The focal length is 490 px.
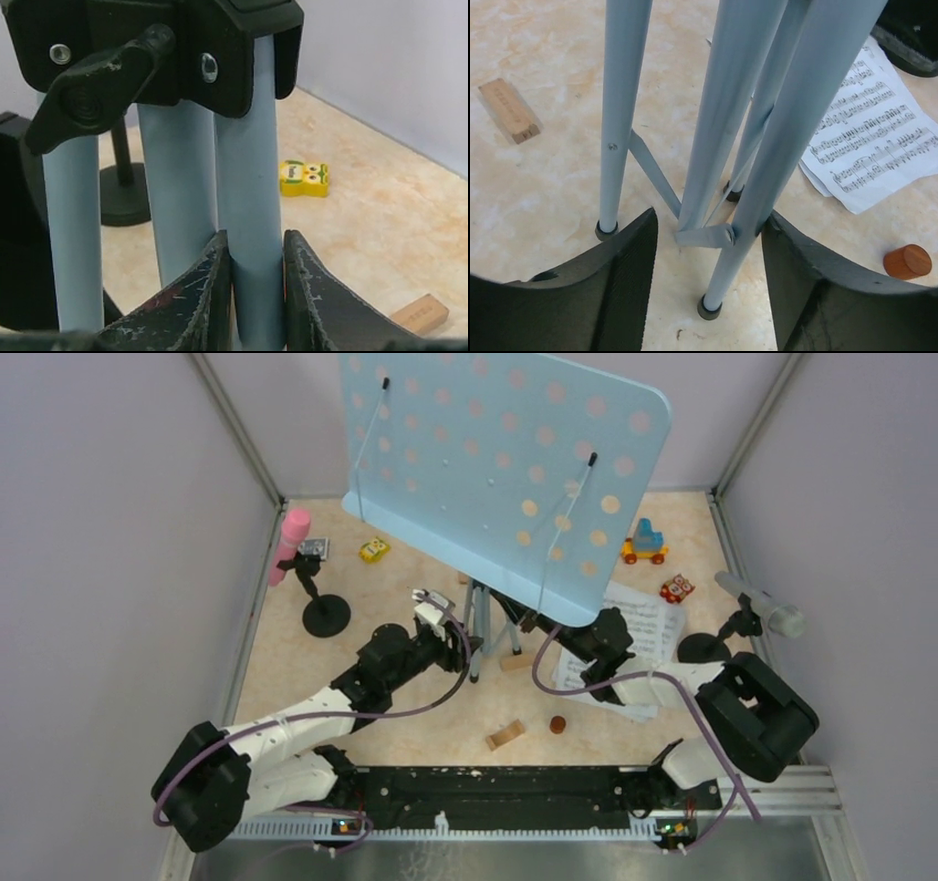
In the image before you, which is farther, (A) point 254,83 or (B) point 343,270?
(B) point 343,270

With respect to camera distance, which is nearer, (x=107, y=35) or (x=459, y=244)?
(x=107, y=35)

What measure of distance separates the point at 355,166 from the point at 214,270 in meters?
0.550

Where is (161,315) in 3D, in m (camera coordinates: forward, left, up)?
(0.085, 0.012, -0.024)

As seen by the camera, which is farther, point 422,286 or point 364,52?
point 364,52

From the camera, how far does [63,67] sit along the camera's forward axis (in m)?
0.125

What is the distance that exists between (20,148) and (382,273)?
0.372 metres

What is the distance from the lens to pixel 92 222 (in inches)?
5.71

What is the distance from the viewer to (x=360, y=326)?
0.078 metres

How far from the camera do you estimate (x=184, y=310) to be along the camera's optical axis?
88 millimetres

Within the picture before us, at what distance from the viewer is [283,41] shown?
0.115 meters

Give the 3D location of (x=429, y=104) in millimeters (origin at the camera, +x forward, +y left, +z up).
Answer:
(653, -270, 98)

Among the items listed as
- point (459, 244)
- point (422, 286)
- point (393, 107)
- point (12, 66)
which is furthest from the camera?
point (393, 107)

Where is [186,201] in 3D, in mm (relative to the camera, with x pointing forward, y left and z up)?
(136, 13, -7)

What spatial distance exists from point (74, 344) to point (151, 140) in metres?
0.098

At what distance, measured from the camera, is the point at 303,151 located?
2.192 ft

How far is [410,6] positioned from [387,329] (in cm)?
64.8

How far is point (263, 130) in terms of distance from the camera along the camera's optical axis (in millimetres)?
116

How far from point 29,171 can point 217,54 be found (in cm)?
12.2

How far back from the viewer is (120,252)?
505 millimetres

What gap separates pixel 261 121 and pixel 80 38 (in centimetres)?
4.8

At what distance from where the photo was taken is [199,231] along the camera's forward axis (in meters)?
0.140

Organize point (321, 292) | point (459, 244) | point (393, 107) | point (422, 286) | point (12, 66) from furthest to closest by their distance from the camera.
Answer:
point (393, 107), point (12, 66), point (459, 244), point (422, 286), point (321, 292)
